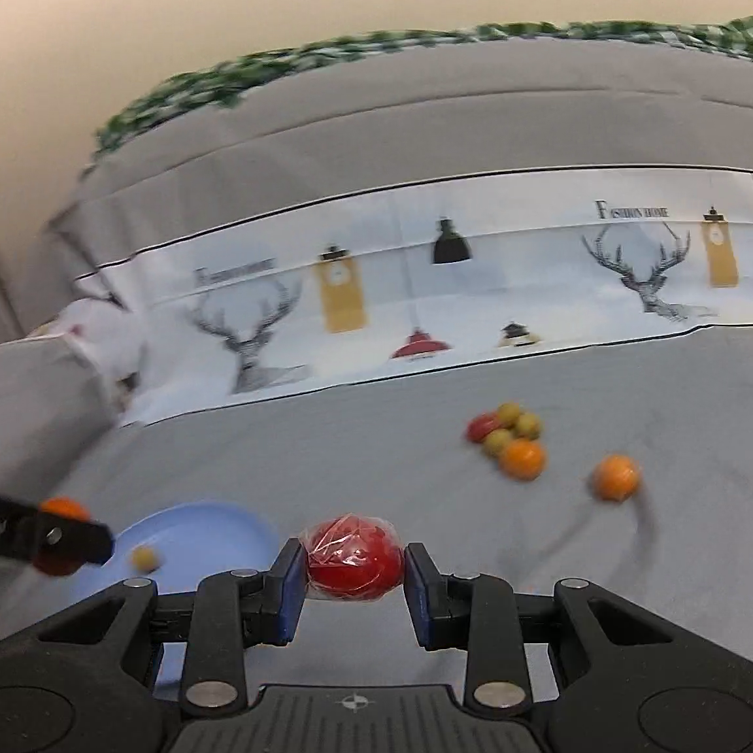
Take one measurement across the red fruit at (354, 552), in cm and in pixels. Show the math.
Actual size ≈ 2.4 cm
Endpoints: (354, 515), (354, 599)
Size in the image = 599 − 515 = 84 px
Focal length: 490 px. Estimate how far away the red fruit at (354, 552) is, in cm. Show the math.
Depth = focal length × actual size / size in the image = 490 × 2.4 / 84 = 14.0 cm
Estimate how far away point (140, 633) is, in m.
0.076
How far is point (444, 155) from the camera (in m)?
0.603
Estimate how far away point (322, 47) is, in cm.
61.8
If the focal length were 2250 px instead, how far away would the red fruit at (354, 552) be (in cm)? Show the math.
Depth = focal length × actual size / size in the image = 2250 × 2.4 / 84 = 64.3 cm
